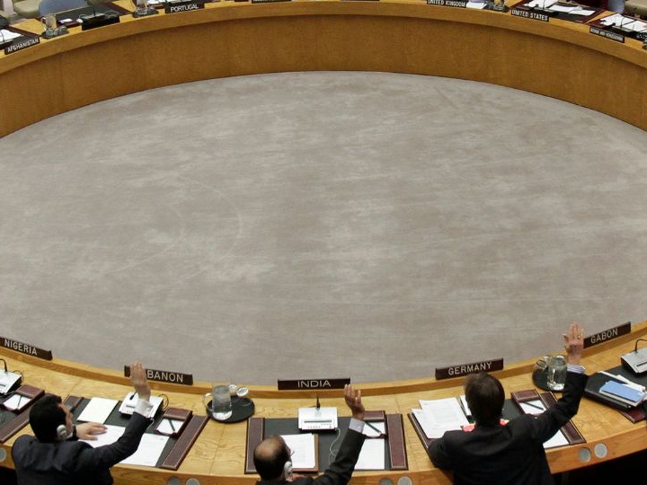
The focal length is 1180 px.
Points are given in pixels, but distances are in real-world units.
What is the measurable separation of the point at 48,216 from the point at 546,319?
12.7 ft

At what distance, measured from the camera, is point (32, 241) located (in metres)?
8.70

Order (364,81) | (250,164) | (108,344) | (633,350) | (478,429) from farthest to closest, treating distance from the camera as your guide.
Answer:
(364,81) → (250,164) → (108,344) → (633,350) → (478,429)

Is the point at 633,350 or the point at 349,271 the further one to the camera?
the point at 349,271

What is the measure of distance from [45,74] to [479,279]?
472 cm

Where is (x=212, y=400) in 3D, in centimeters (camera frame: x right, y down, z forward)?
(-54, 77, 584)

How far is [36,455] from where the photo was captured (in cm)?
513

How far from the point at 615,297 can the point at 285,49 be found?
5073mm

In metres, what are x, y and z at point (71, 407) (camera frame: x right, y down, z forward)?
(-1.23, 0.80, 5.86)

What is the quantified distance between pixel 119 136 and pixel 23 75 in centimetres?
101

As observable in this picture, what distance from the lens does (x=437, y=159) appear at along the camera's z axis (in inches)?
385

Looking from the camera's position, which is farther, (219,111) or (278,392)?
(219,111)

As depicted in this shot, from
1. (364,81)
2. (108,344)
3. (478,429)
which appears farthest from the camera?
(364,81)

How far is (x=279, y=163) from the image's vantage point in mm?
9779

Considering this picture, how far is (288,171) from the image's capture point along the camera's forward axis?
31.6ft

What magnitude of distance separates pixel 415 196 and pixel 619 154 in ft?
6.30

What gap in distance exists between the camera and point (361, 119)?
10611 mm

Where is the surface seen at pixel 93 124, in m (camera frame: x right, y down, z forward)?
(-2.07, -1.07, 10.67)

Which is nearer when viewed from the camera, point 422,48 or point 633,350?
point 633,350

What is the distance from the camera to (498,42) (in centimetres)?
1113

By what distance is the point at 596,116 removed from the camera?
10.6m

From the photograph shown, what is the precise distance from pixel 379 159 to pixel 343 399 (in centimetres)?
414

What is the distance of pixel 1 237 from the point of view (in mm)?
8763
